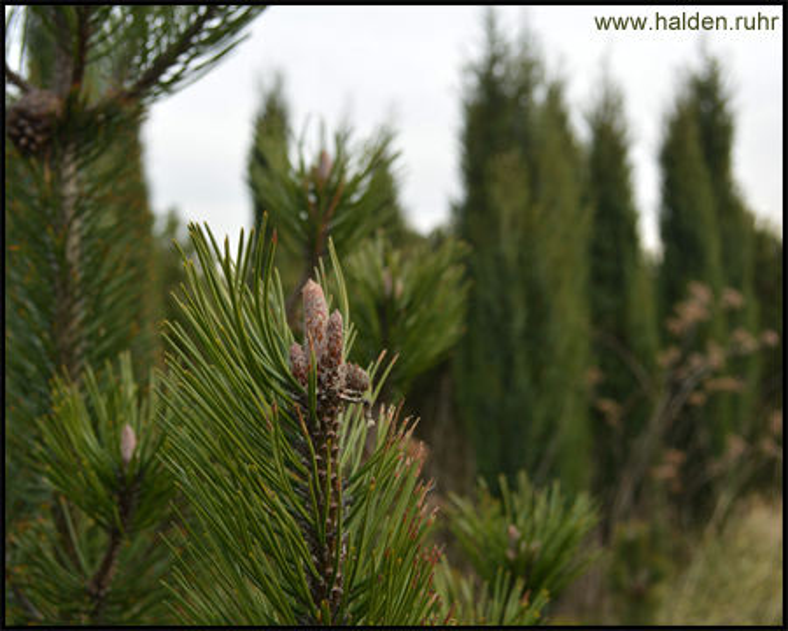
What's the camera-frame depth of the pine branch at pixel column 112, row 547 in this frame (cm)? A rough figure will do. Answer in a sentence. Measured from the camera, the pine branch at pixel column 112, row 547 is 60 cm away.
